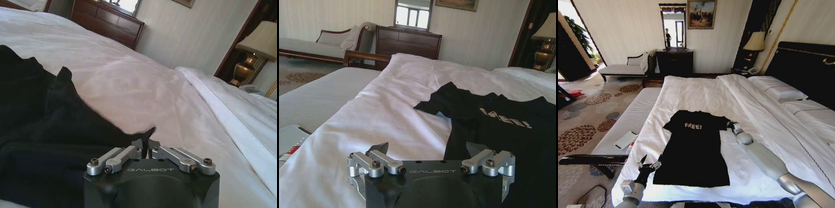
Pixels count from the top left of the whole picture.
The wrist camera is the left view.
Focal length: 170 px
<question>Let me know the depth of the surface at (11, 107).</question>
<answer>22.8 cm</answer>
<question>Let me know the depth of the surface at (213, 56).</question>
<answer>307.7 cm</answer>
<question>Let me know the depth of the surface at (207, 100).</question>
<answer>69.3 cm</answer>
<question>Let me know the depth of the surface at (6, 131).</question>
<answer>19.8 cm</answer>
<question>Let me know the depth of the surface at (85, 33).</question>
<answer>102.6 cm</answer>
